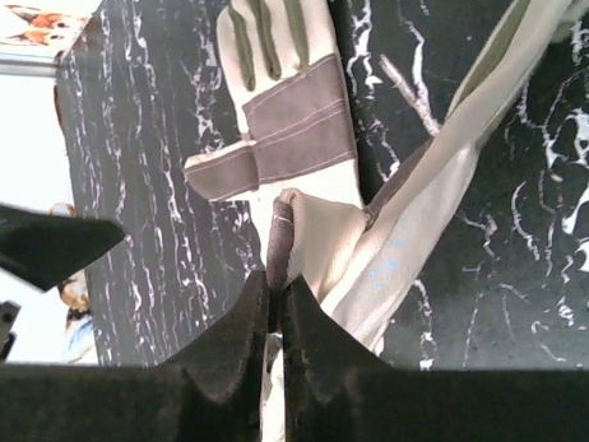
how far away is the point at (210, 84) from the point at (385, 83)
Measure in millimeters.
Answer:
My estimate is 219 mm.
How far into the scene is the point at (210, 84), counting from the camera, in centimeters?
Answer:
48.3 cm from the camera.
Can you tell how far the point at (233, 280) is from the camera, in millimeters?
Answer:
The depth is 491 mm.
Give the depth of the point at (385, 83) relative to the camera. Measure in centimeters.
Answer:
Estimated at 32.0 cm.
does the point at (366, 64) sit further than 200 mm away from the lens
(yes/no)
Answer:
yes
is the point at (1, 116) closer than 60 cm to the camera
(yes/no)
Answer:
no
